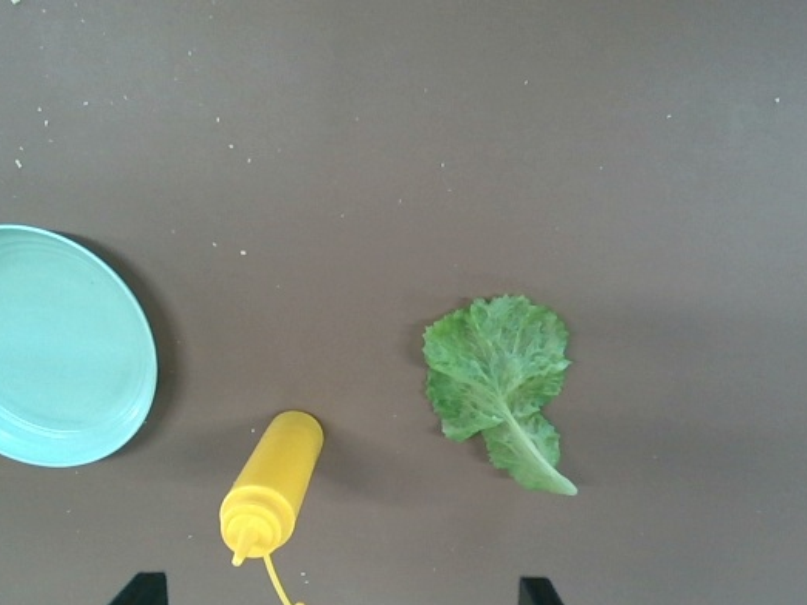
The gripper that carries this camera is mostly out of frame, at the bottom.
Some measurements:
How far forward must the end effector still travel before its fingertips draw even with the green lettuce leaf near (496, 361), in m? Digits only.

0.298

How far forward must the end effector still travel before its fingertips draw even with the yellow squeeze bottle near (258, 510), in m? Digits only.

0.194

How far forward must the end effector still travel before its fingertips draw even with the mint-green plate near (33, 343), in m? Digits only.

0.334

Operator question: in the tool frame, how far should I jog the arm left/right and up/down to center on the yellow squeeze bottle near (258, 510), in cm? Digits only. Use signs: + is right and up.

[-6.6, -4.6]

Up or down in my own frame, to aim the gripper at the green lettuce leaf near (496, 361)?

up

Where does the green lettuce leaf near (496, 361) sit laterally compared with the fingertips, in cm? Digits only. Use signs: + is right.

+9.6

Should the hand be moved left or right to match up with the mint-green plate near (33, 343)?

left

